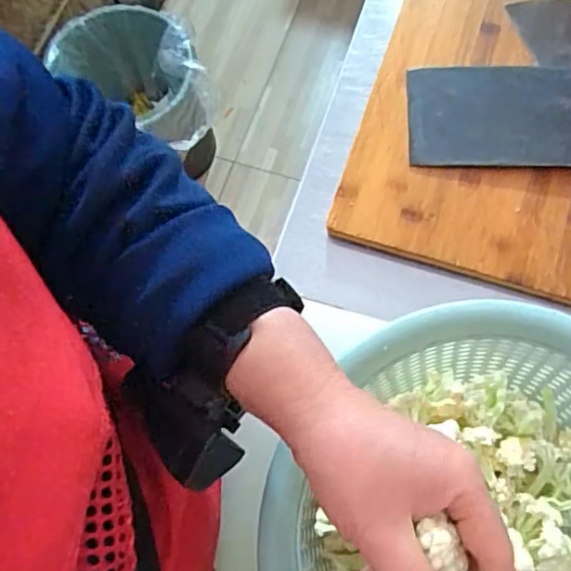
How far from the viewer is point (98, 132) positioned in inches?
12.32

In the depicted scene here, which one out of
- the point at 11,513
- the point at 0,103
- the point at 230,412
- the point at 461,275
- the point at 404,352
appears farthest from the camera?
the point at 461,275

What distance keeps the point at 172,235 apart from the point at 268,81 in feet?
3.968

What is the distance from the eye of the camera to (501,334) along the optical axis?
0.385m

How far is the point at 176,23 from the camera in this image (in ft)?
3.837

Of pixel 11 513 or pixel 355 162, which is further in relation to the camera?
pixel 355 162

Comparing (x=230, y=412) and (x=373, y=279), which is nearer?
(x=230, y=412)

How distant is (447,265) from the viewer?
1.629 ft

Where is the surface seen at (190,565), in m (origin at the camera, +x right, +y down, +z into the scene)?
(-0.055, 0.172, 0.390)

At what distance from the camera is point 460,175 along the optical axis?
50.9 cm

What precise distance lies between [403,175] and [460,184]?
5.1 cm

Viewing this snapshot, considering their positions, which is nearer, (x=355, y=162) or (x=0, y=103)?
(x=0, y=103)

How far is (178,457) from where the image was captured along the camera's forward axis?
1.001ft

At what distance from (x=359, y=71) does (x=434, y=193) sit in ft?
0.513

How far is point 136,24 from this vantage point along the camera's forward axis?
117.9cm

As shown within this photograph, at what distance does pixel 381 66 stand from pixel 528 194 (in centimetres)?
18.3

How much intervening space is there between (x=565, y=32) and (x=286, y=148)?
94.5 centimetres

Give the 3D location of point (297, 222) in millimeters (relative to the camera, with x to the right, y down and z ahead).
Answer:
(13, -57, 540)

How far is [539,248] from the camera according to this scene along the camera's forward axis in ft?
1.586

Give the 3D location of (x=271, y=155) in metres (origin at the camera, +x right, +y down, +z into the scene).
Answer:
(-0.025, -0.308, 1.440)

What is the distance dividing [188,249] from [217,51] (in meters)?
1.342

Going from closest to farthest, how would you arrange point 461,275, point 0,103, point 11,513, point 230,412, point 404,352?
1. point 11,513
2. point 0,103
3. point 230,412
4. point 404,352
5. point 461,275

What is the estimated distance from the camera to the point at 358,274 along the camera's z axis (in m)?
0.530
